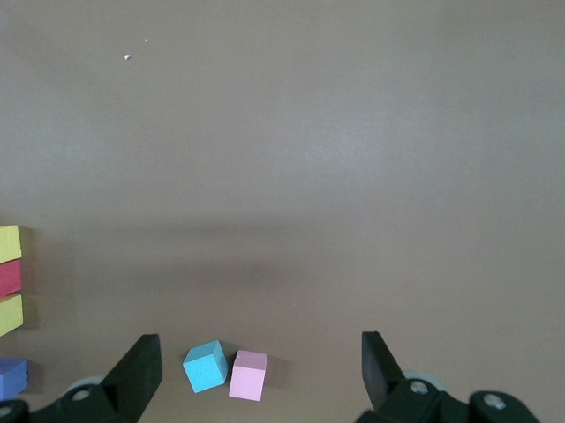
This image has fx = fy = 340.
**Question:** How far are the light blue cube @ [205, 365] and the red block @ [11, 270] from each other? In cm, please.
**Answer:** 40.8

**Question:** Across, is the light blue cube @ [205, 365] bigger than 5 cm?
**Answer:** Yep

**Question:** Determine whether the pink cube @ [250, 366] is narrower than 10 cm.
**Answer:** Yep

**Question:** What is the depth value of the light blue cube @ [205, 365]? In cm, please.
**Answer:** 61.2

